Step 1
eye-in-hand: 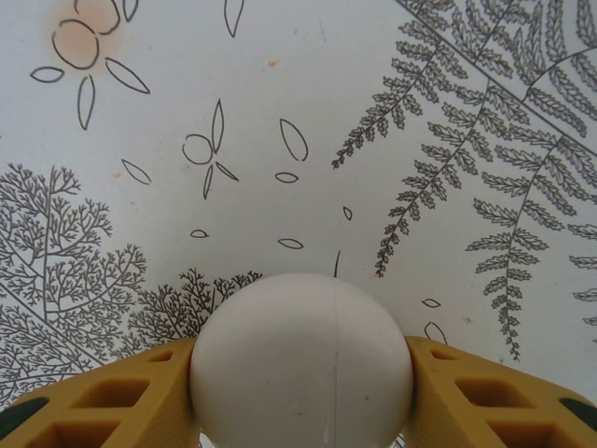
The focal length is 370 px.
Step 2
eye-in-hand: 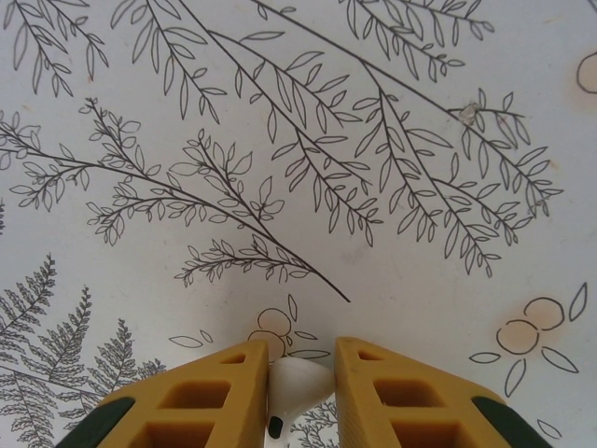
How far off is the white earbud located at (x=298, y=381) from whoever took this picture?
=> 8.8cm
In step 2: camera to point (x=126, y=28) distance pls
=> 8.0cm
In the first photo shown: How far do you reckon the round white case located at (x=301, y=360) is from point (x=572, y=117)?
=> 7.6cm
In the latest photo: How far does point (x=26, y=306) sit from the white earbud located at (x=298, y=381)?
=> 8.0cm
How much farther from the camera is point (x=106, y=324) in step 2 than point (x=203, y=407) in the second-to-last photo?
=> 2.5cm
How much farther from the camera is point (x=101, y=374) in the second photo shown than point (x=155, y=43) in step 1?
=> 3.2cm
